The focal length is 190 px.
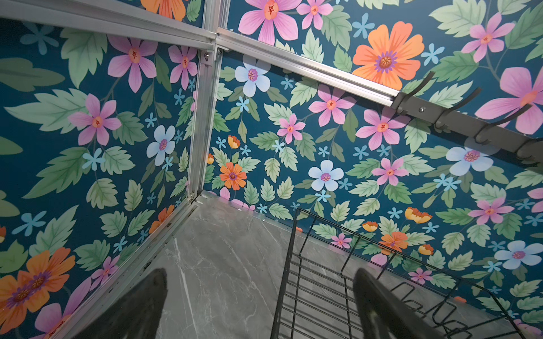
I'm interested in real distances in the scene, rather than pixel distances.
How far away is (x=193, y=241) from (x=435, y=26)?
62.2 centimetres

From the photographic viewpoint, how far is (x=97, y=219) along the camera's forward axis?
0.319 meters

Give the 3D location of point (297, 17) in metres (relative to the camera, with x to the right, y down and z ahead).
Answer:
(0.074, -0.288, 0.376)

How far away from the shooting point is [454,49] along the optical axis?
1.106 feet

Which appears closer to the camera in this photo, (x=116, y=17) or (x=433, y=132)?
(x=116, y=17)

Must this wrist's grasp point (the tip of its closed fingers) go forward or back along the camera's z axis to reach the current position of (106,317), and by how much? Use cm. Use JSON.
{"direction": "back", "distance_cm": 2.9}

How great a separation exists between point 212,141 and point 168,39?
28.0 centimetres

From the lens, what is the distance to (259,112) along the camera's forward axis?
0.479 metres

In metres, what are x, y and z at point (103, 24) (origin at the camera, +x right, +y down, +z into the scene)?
(-0.169, -0.148, 0.203)

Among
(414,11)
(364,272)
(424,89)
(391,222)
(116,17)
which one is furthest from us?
(391,222)

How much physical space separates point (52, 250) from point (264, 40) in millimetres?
496

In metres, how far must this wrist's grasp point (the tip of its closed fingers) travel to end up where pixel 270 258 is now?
0.407

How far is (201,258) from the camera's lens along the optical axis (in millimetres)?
423

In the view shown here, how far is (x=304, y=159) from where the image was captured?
19.72 inches

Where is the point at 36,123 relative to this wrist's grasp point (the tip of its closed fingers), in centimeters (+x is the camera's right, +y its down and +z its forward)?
(-24.0, -10.0, 10.9)

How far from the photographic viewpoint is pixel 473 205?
445mm

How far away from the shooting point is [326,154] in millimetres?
481

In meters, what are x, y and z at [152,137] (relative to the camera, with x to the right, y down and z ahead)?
(-0.217, -0.065, 0.380)

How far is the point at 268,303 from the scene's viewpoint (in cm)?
38.6

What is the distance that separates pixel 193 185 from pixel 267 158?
25.3 centimetres

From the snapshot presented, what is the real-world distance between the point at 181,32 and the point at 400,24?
388mm

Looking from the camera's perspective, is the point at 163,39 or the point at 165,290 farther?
the point at 163,39

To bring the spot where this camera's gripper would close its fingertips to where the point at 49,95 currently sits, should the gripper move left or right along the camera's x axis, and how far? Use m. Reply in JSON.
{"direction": "left", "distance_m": 0.229}

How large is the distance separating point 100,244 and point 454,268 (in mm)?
856

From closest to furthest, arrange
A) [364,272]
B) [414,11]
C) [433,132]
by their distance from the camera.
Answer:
[364,272], [414,11], [433,132]

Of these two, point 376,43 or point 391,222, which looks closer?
point 376,43

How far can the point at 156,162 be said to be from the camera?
1.367 feet
